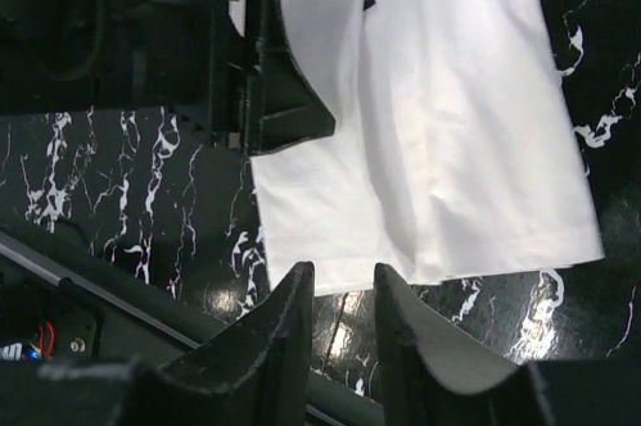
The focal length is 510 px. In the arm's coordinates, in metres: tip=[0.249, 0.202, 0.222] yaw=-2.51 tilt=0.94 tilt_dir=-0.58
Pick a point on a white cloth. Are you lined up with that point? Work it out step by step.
White cloth: pixel (447, 177)
Going straight down, the gripper lands at: (477, 234)
Offset right in the picture ≈ -0.019 m
Offset up in the picture ≈ 0.038 m
Picture right, in the arm's axes = (cos(yaw), sin(yaw)) = (cos(-2.51), sin(-2.51)) = (-0.807, -0.590)
Picture up, in the arm's axes = (-sin(yaw), cos(yaw)) = (0.590, -0.807)
Move = offset right * picture right + offset up * picture up = -0.019 * (-0.807, -0.590) + 0.038 * (0.590, -0.807) = (0.038, -0.019) m
Target = tip + move = (0.249, 0.202) + (0.038, -0.019) = (0.287, 0.183) m
Length of the move = sqrt(0.038^2 + (-0.019)^2) = 0.042 m
Lined up (within 0.02 m)? 0.042 >= 0.02, so no
